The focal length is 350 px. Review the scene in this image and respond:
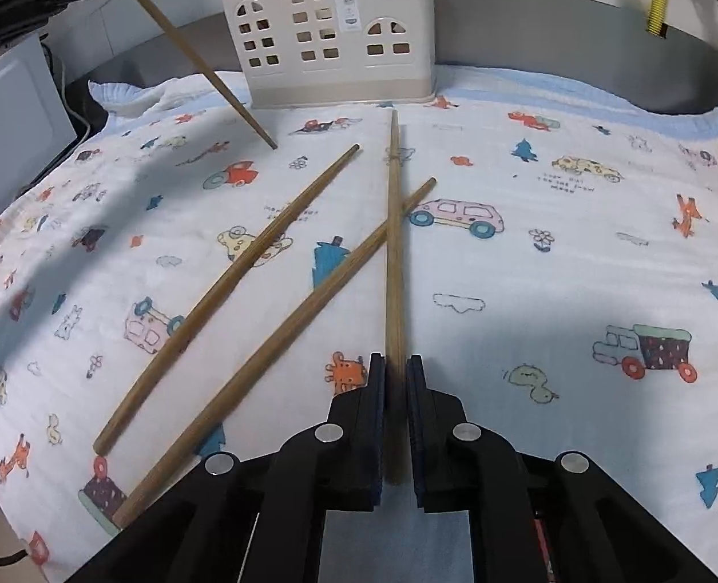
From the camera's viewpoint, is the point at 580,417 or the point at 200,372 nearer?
the point at 580,417

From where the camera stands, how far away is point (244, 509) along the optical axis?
65 millimetres

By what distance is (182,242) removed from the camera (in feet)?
0.655

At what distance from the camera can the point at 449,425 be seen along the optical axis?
8.5 centimetres

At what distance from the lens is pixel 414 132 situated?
9.56 inches

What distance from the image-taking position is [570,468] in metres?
0.060

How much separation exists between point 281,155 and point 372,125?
0.075 metres

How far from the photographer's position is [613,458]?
0.092 m

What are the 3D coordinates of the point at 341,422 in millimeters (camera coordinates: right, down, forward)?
(-5, 34, 88)

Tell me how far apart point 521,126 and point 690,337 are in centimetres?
20.3

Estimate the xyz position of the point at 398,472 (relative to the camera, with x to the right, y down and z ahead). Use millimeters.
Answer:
(12, 61, 107)

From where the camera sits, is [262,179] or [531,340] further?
[262,179]

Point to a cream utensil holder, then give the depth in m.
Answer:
(329,37), 0.244 m

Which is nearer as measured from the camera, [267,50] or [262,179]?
[262,179]

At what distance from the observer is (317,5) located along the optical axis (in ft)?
0.718

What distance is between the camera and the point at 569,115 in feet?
0.810

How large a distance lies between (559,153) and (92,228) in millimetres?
378

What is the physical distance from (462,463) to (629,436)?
0.270 feet
